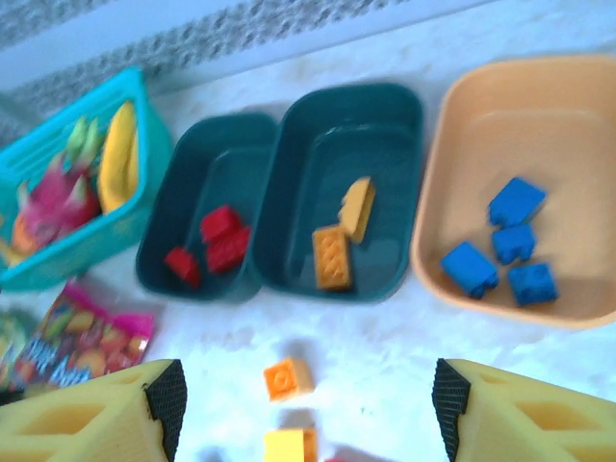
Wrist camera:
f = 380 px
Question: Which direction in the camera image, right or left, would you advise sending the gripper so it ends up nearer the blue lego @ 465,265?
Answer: right

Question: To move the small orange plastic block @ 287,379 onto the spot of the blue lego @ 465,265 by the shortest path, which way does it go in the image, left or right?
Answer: right

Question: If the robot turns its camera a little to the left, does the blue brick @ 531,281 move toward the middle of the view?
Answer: no

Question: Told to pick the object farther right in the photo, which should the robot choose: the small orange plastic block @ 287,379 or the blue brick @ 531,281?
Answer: the blue brick

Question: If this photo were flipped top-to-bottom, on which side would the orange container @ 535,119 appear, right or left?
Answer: right

